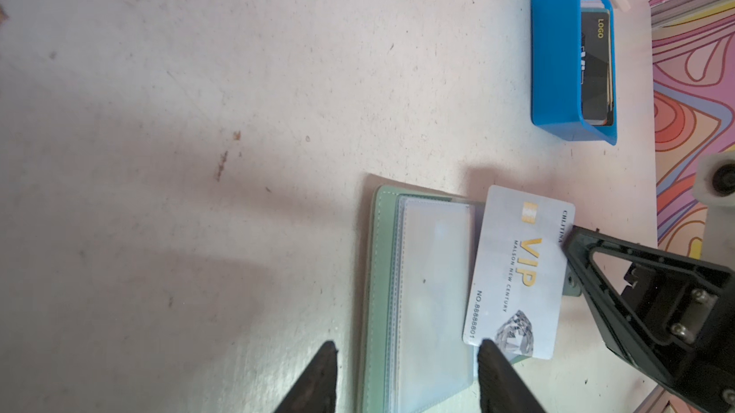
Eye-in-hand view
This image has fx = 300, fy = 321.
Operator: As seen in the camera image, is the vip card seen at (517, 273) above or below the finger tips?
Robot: above
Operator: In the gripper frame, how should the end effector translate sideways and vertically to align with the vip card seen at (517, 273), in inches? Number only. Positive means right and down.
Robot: [2.6, 1.2]
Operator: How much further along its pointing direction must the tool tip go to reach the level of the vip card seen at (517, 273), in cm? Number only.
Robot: 7.3
